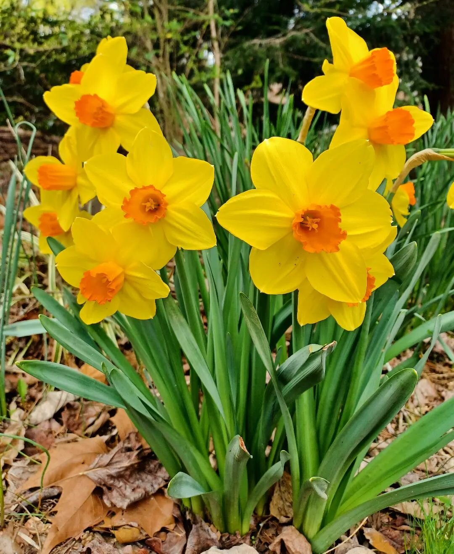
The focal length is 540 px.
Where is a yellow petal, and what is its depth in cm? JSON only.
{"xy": [257, 217], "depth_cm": 26.0}
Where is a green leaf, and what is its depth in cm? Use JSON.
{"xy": [71, 381], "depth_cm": 32.1}
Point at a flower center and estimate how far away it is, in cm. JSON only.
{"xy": [318, 228], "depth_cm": 26.1}
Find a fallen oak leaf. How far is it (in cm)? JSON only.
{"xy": [127, 473], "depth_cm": 38.6}
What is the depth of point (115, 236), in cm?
28.1
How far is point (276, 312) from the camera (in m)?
0.36
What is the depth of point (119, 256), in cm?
28.5
